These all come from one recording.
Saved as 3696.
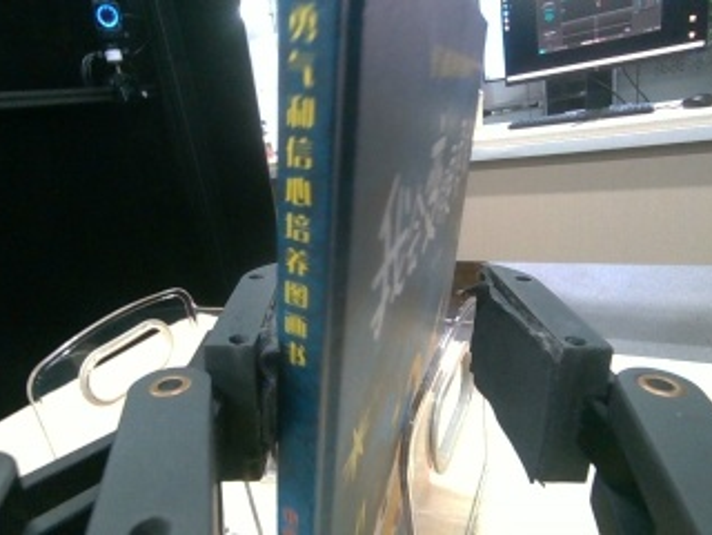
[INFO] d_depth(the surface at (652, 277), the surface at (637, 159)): 0.8 m
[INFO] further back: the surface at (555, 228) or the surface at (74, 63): the surface at (555, 228)
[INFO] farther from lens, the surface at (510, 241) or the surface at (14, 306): the surface at (510, 241)
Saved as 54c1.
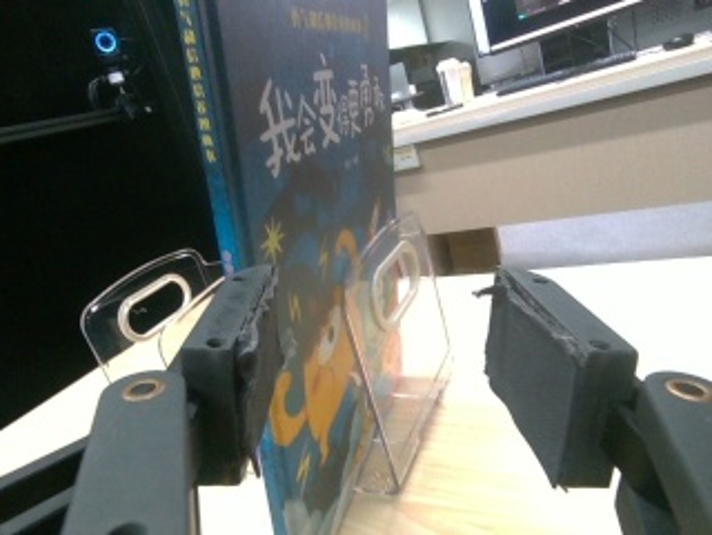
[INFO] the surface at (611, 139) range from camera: 1.4 m
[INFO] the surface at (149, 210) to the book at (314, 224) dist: 1.5 m
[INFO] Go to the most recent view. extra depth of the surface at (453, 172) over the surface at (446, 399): 1.3 m
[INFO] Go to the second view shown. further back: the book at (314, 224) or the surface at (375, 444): the surface at (375, 444)
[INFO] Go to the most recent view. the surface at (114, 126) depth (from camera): 1.5 m
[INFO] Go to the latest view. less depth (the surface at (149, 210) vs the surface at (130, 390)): the surface at (130, 390)
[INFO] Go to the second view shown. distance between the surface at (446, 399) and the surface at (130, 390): 0.3 m
